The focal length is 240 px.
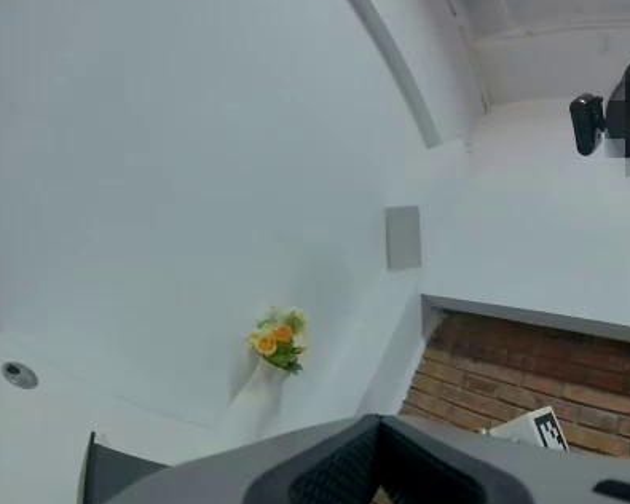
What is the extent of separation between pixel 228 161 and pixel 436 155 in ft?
2.634

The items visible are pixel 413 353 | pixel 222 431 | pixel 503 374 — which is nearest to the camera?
pixel 222 431

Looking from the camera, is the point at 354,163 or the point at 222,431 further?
the point at 354,163

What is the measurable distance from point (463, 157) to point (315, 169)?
2.373ft

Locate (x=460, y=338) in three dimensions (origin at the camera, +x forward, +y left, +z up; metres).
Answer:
(0.669, -0.482, -0.284)

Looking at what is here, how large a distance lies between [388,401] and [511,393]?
0.384 meters

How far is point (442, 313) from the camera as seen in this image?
77.8 centimetres

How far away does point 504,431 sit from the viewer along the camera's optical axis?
13.3 centimetres

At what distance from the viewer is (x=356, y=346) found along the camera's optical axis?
27.81 inches

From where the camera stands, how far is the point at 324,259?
700mm

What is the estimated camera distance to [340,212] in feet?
2.416

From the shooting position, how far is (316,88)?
26.83 inches

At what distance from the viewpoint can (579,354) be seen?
0.364 m

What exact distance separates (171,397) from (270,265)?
0.375 meters

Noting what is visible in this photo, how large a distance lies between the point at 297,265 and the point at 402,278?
0.370 metres

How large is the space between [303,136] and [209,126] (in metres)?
0.245

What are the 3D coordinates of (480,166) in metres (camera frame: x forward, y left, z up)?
(0.989, -0.768, 0.456)

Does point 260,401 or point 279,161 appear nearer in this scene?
point 260,401

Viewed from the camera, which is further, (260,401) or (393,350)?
(393,350)

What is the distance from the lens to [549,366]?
412 millimetres

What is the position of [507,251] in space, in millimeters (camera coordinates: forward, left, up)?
(614, -603, 29)

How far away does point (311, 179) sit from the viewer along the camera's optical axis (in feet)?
2.235

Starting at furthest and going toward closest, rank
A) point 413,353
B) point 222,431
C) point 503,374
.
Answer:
point 413,353, point 503,374, point 222,431
